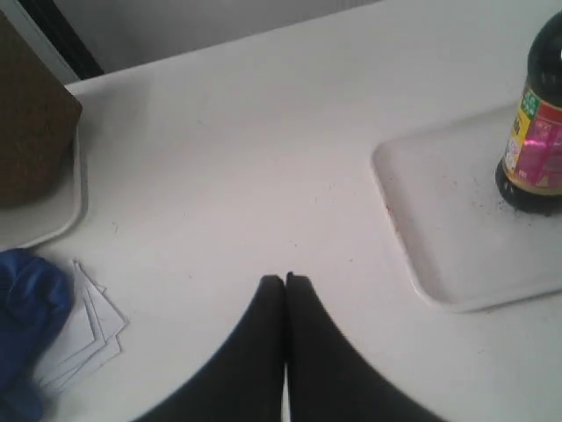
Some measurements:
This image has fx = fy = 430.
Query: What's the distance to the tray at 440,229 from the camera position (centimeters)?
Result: 39.8 cm.
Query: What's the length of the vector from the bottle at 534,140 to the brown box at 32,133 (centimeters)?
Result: 49.8 cm.
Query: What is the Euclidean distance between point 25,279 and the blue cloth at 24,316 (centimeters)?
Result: 4.0 cm.
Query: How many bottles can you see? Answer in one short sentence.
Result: I can see one bottle.
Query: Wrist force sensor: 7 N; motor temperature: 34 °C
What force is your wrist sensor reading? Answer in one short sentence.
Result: My wrist force sensor reads 7 N.
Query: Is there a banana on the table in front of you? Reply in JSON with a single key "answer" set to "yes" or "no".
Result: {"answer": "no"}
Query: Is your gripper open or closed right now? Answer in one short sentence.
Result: My gripper is closed.
